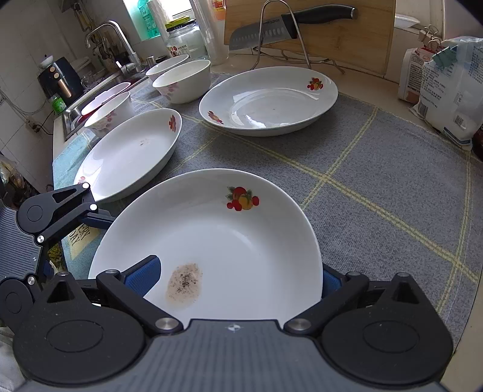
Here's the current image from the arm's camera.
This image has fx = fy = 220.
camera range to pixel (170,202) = 19.4 centimeters.
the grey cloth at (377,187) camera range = 17.3 centimeters.
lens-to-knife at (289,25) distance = 25.8 centimeters.
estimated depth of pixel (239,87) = 31.3 centimeters.
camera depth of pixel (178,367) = 3.9 centimeters.
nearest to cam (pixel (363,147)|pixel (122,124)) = Pixel (363,147).
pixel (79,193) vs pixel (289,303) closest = Pixel (289,303).
